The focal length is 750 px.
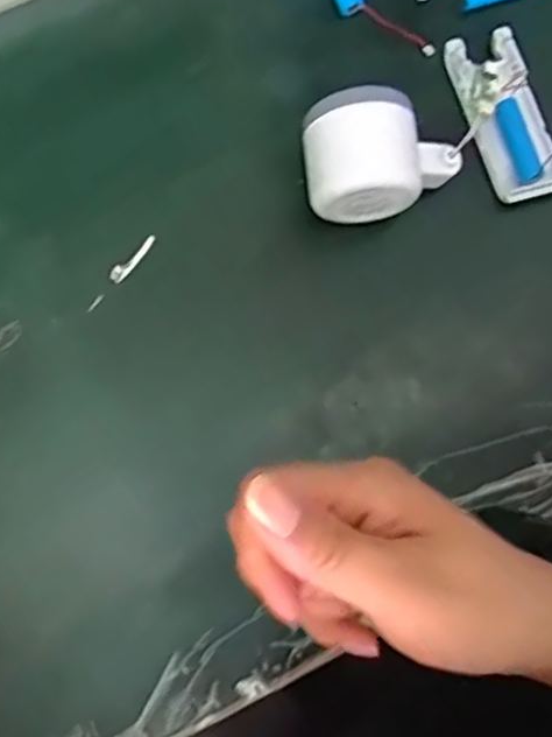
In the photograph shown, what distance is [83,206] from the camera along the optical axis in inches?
16.43

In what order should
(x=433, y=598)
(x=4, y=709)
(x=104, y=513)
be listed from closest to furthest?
(x=433, y=598), (x=4, y=709), (x=104, y=513)

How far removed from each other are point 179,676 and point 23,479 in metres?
0.130

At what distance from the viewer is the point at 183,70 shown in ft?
1.456

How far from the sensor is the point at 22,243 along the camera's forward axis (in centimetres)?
41.3

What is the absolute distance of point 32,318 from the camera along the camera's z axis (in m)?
0.407

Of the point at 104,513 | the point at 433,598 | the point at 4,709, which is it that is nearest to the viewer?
the point at 433,598

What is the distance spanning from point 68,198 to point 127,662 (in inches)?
9.94

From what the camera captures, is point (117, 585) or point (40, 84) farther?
point (40, 84)

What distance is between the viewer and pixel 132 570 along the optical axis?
39.7cm

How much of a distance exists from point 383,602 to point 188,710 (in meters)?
0.174

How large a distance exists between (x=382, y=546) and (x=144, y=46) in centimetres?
33.9

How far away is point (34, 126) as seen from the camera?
0.428 meters

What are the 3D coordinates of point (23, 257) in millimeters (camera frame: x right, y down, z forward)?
(-143, -63, 411)

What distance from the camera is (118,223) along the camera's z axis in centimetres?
41.5

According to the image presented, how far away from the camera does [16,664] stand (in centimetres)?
36.7

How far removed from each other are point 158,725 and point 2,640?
0.088m

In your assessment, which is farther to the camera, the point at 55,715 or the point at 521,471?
the point at 521,471

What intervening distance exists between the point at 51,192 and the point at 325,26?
19.7 cm

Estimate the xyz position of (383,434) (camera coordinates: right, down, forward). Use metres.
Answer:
(0.056, 0.035, 0.405)

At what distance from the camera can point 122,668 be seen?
0.378m

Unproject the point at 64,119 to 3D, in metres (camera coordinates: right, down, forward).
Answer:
(-0.125, -0.147, 0.430)

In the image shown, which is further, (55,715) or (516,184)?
(516,184)
